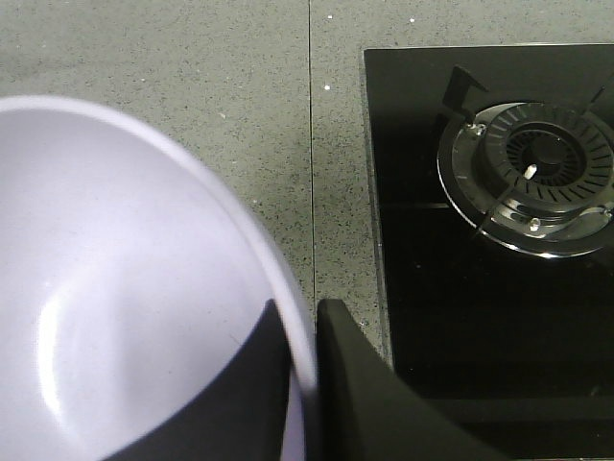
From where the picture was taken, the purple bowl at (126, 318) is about 14.9 centimetres away.
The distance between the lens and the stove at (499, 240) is 40.9 centimetres.
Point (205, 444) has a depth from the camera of 6.0 centimetres.
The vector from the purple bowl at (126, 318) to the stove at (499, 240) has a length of 34.1 centimetres.
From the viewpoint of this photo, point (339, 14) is 56.7 centimetres away.
